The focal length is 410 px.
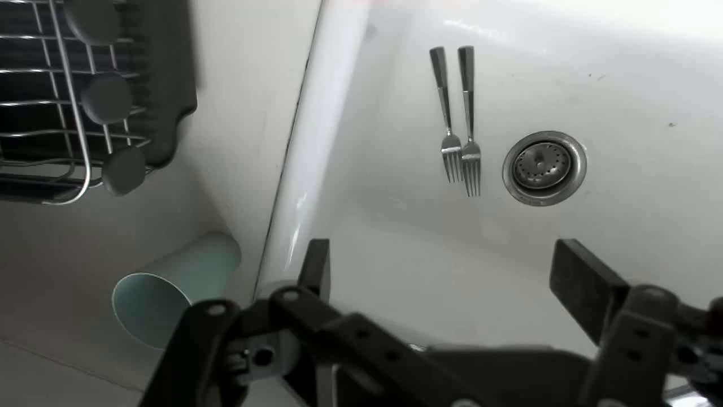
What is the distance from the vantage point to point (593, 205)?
0.598m

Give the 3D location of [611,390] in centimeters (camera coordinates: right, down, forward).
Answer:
(4.3, 3.2, 7.3)

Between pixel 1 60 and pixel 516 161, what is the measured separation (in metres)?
0.614

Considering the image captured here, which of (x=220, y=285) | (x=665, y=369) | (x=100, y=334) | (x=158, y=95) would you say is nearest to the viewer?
(x=665, y=369)

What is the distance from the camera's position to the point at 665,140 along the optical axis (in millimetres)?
550

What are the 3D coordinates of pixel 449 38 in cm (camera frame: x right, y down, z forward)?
(11.1, -21.8, 53.9)

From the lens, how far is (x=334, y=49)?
0.390 meters

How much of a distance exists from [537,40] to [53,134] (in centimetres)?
57.0

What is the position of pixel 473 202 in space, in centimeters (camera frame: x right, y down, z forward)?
(16.3, -0.5, 61.8)

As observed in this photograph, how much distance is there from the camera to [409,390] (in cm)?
7.3

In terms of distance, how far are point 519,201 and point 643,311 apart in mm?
532

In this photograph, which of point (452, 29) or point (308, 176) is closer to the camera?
point (308, 176)

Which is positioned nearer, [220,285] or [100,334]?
[220,285]

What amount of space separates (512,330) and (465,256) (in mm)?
146

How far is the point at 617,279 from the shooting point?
0.127 meters

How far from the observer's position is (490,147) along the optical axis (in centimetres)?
58.8

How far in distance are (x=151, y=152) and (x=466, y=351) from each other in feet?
1.394

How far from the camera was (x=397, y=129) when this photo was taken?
1.946 feet

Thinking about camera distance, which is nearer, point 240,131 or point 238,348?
point 238,348

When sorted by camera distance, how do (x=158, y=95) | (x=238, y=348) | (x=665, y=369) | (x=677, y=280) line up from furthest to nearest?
(x=677, y=280), (x=158, y=95), (x=238, y=348), (x=665, y=369)

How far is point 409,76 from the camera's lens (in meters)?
0.564

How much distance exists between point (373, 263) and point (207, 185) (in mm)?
290

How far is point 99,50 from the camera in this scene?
15.73 inches
